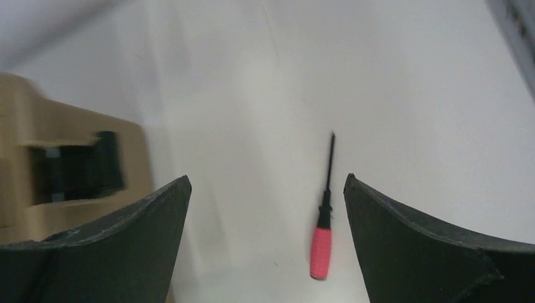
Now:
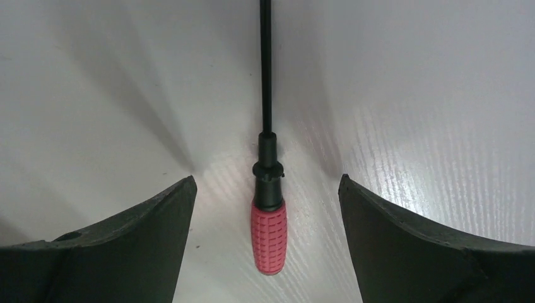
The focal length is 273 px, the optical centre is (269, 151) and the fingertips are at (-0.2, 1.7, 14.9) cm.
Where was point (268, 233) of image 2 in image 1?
[319, 245]
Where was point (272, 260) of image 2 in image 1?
[320, 266]
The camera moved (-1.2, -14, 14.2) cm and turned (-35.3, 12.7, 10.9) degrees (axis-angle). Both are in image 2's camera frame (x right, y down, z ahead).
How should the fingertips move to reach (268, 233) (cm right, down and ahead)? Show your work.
In image 1: (319, 245)
Lens distortion: small
With the camera's turn undone = (319, 245) rotated by (35.3, -12.7, -10.9) degrees = (256, 66)
Parallax in y = 66 − 233 = -167 px
Pixels from centre = 66 − 151 = -85 px
Depth = (focal length × move down − pixels from centre × move ahead) ÷ parallax = (273 × (-14) − (-85) × 14.2) ÷ (-167) = (-3822 − (-1207)) ÷ (-167) = -2615 ÷ (-167) = 15.7 cm
Right of the camera = (x − centre x) × depth ÷ focal length = (268 − 269) × 15.7 ÷ 273 = -0.1 cm
Down from the camera = (y − centre y) × depth ÷ focal length = (233 − 151) × 15.7 ÷ 273 = 4.7 cm
From the fingertips = (right, down, depth) − fingertips = (-0.1, 4.7, 15.7) − (-0.2, 1.7, 14.9) = (0.1, 3.0, 0.8) cm
Is that point where the fingertips would close? no
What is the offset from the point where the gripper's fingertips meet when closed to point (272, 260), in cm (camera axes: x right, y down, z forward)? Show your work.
In image 1: (320, 266)
Lens distortion: small
With the camera's turn undone = (320, 266) rotated by (35.3, -12.7, -10.9) degrees = (260, 85)
Parallax in y = 85 − 260 = -175 px
Pixels from centre = 85 − 151 = -66 px
Depth = (focal length × move down − pixels from centre × move ahead) ÷ parallax = (273 × (-14) − (-66) × 14.2) ÷ (-175) = (-3822 − (-937.2)) ÷ (-175) = -2884.8 ÷ (-175) = 16.5 cm
Right of the camera = (x − centre x) × depth ÷ focal length = (272 − 269) × 16.5 ÷ 273 = 0.2 cm
Down from the camera = (y − centre y) × depth ÷ focal length = (260 − 151) × 16.5 ÷ 273 = 6.6 cm
From the fingertips = (right, down, depth) − fingertips = (0.2, 6.6, 16.5) − (-0.2, 1.7, 14.9) = (0.4, 4.9, 1.6) cm
Is that point where the fingertips would close? no
